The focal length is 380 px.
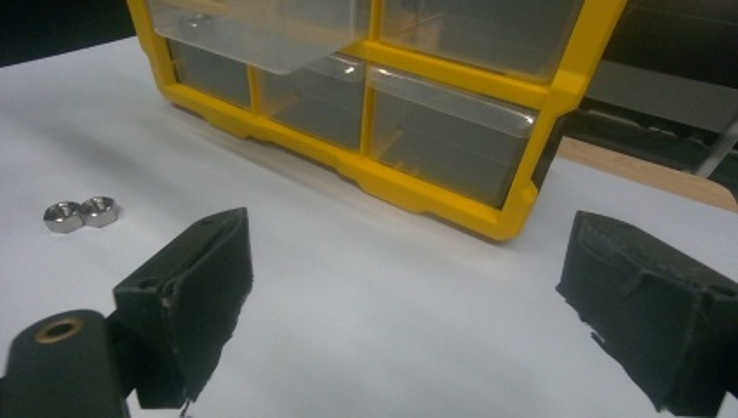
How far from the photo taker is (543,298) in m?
0.251

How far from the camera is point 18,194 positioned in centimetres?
29.4

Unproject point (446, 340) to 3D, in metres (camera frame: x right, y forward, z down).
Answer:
(0.046, 0.224, 0.078)

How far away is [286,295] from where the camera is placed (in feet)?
0.789

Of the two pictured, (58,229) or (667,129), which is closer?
(58,229)

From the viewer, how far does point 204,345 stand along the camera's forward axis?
0.071 m

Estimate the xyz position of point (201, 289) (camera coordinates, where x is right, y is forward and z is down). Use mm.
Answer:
(-31, 69, 15)

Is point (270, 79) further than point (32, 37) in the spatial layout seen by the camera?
No

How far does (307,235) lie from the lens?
0.281 m

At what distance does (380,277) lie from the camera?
0.838 ft

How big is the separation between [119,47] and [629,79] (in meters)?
1.660

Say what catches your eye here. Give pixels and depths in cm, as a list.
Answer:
- nuts (87, 213): 26.9 cm

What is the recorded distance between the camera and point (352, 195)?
0.319 meters

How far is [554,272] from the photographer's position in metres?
0.269

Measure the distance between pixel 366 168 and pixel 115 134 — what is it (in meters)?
0.254

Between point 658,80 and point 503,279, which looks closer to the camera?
point 503,279

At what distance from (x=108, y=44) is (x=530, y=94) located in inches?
23.26
